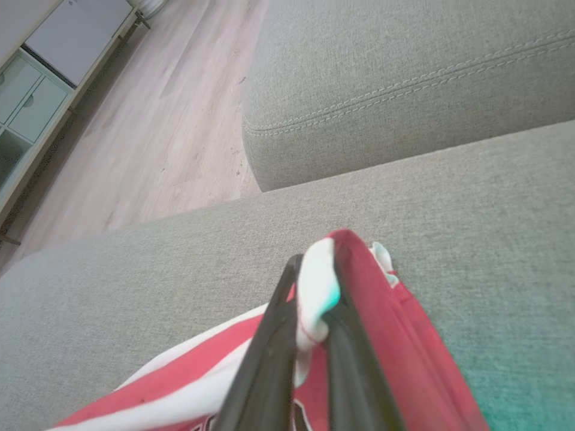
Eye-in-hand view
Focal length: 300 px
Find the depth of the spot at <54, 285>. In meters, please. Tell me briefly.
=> The z-distance from the camera to the spot at <54, 285> is 0.29 meters.
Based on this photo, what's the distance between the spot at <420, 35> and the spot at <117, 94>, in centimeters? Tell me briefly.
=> Straight-line distance, the spot at <420, 35> to the spot at <117, 94>: 219 centimeters.
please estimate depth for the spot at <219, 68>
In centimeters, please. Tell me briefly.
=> The depth of the spot at <219, 68> is 134 centimeters.
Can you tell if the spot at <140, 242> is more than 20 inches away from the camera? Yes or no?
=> No.
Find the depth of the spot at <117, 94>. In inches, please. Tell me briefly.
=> The camera is separated from the spot at <117, 94> by 78 inches.
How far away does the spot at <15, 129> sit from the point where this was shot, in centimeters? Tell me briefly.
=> From the lens, the spot at <15, 129> is about 164 centimeters away.
